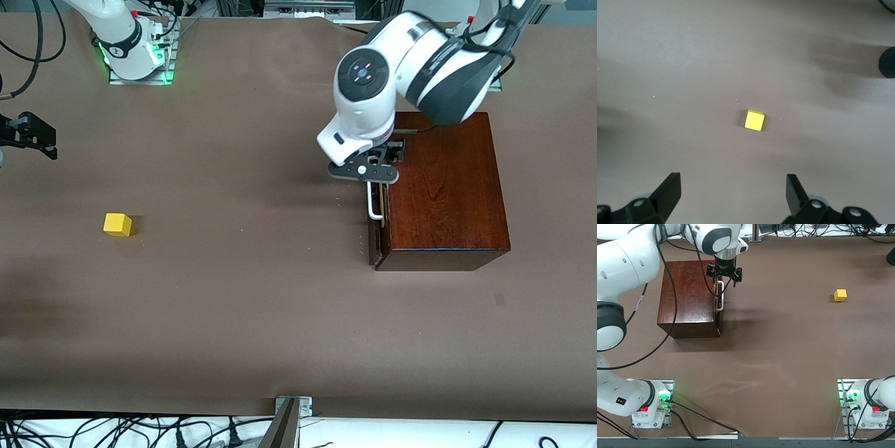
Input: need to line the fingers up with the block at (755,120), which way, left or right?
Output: Right
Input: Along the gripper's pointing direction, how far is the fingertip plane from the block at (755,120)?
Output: About 0.376 meters
